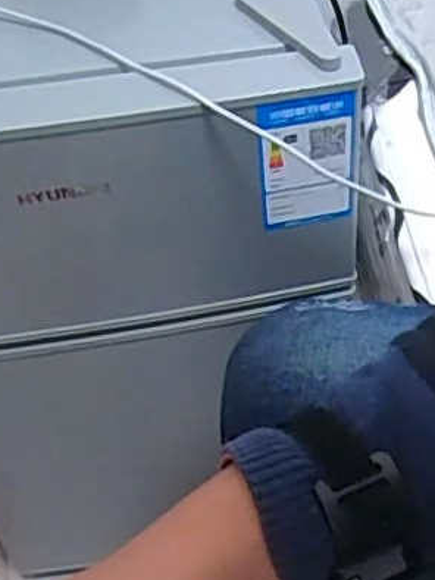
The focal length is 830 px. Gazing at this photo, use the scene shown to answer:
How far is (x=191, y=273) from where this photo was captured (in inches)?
25.33

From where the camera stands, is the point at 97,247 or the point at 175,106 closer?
the point at 175,106

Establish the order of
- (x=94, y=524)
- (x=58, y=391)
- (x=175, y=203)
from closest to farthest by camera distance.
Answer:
(x=175, y=203), (x=58, y=391), (x=94, y=524)

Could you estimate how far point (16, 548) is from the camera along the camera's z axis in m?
0.978

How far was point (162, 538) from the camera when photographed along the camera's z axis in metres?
0.301

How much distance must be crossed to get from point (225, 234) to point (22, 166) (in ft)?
0.495

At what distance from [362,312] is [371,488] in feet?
0.520

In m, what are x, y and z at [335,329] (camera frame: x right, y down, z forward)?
(0.065, 0.022, 0.452)

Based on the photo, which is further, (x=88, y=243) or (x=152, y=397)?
(x=152, y=397)

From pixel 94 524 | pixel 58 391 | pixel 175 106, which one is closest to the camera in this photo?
pixel 175 106

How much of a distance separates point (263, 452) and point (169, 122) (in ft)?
0.890

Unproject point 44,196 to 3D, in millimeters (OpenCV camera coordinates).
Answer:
(-115, -63, 575)

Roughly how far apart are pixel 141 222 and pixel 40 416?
356 mm

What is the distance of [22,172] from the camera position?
558 mm

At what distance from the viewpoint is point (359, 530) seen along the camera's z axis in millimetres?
317

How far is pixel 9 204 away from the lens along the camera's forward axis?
0.579 m

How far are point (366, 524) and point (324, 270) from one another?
0.360 m

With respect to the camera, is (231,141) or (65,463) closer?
(231,141)

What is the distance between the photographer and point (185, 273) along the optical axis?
0.642 meters

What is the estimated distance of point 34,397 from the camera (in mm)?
861

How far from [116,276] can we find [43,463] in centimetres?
36.9

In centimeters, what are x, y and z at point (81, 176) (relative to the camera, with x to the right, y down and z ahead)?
(-9.0, -7.5, 56.6)

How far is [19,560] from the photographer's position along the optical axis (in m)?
0.985
